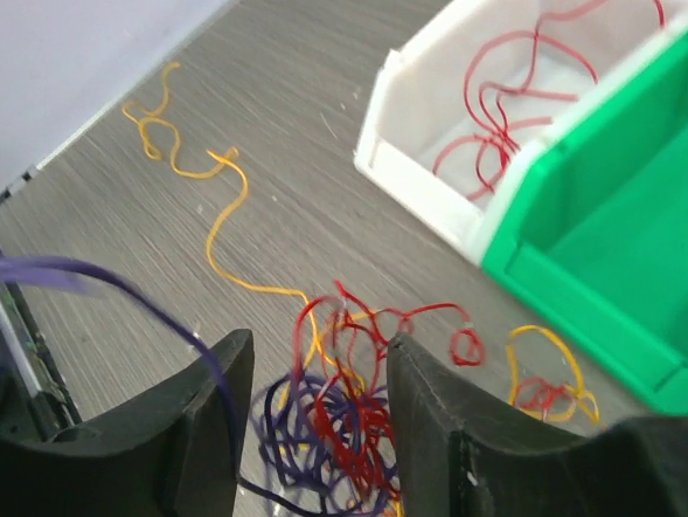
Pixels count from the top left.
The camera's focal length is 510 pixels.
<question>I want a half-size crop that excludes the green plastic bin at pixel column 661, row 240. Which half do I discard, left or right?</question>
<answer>right</answer>
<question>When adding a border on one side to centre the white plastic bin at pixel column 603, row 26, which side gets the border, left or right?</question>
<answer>right</answer>
